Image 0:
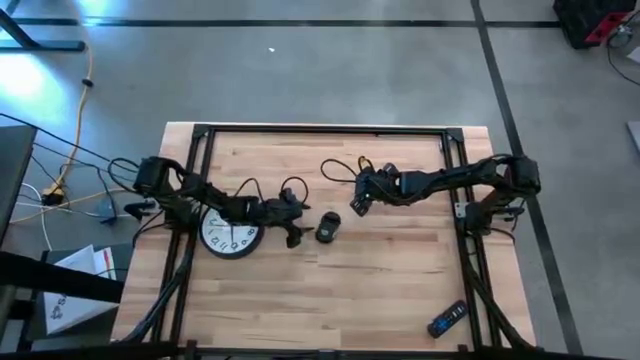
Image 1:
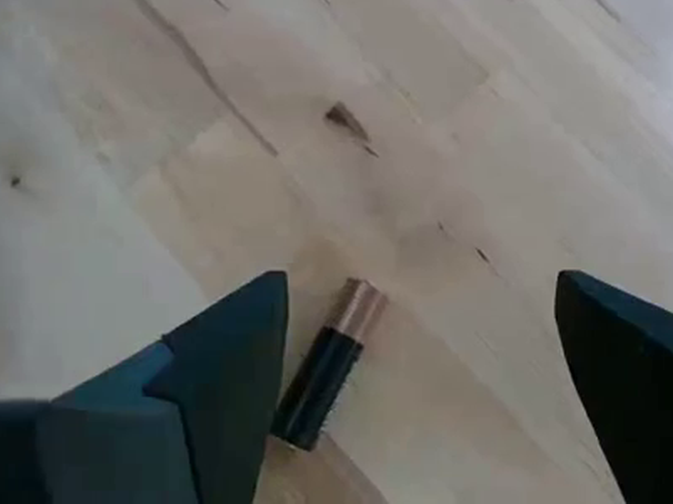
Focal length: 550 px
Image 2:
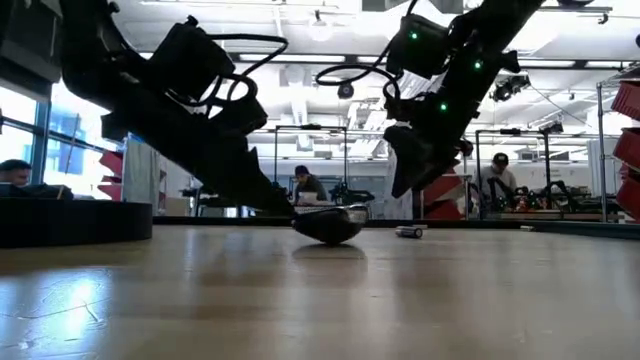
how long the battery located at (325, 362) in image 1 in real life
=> Probably 0.050 meters.
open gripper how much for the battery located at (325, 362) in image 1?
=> Around 0.013 meters across.
